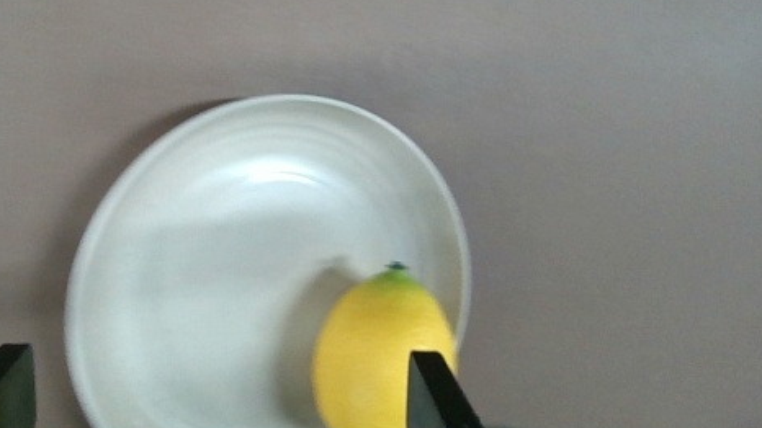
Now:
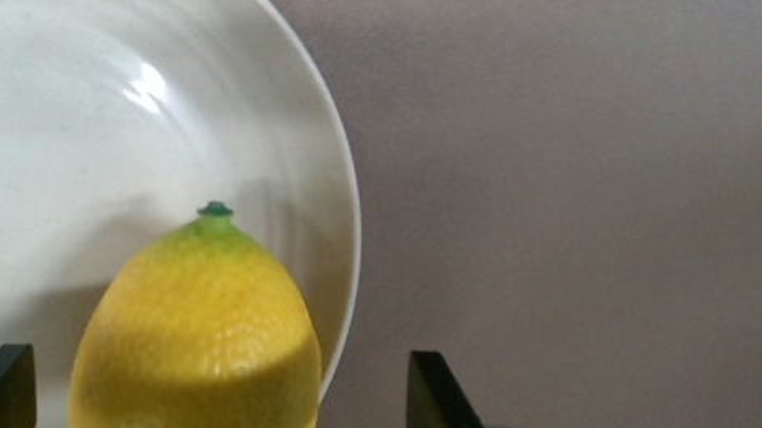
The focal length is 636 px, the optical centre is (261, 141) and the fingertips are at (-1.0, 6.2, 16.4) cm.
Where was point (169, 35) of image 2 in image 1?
[359, 166]
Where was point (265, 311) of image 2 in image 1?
[429, 320]
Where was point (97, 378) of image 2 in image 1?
[333, 361]
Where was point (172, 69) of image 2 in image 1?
[359, 184]
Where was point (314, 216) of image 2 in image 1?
[439, 265]
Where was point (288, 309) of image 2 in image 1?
[440, 318]
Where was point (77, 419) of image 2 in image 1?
[321, 383]
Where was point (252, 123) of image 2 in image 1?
[403, 214]
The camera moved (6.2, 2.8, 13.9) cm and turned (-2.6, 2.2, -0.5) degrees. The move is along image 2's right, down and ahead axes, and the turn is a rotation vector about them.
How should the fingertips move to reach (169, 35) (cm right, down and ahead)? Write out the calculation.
In image 1: (359, 166)
Lens distortion: small
Corrected for the turn = (359, 166) rotated by (2.6, -2.2, 0.5) degrees = (334, 138)
Shift in x = 334 - 169 = 165 px
Pixels from centre = 334 - 261 = 73 px
Depth = (focal length · move right - pixels from centre · move ahead) / shift = (636 · 6.2 - 73 · 13.9) / 165 = (3943.2 - 1014.7) / 165 = 2928.5 / 165 = 17.7 cm
Right of the camera = (x - centre x) · depth / focal length = (169 - 261) · 17.7 / 636 = -2.6 cm
Down from the camera = (y - centre y) · depth / focal length = (35 - 141) · 17.7 / 636 = -2.9 cm
From the fingertips = (right, down, depth) - fingertips = (-2.6, -2.9, 17.7) - (-1.0, 6.2, 16.4) = (-1.6, -9.1, 1.3) cm
Between the fingers? no
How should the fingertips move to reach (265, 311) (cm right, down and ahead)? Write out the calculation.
In image 1: (429, 320)
Lens distortion: small
Corrected for the turn = (429, 320) rotated by (2.6, -2.2, 0.5) degrees = (400, 289)
Shift in x = 400 - 265 = 135 px
Pixels from centre = 400 - 261 = 139 px
Depth = (focal length · move right - pixels from centre · move ahead) / shift = (636 · 6.2 - 139 · 13.9) / 135 = (3943.2 - 1932.1) / 135 = 2011.1 / 135 = 14.9 cm
Right of the camera = (x - centre x) · depth / focal length = (265 - 261) · 14.9 / 636 = 0.1 cm
Down from the camera = (y - centre y) · depth / focal length = (311 - 141) · 14.9 / 636 = 4.0 cm
From the fingertips = (right, down, depth) - fingertips = (0.1, 4.0, 14.9) - (-1.0, 6.2, 16.4) = (1.1, -2.2, -1.5) cm
Between the fingers? no
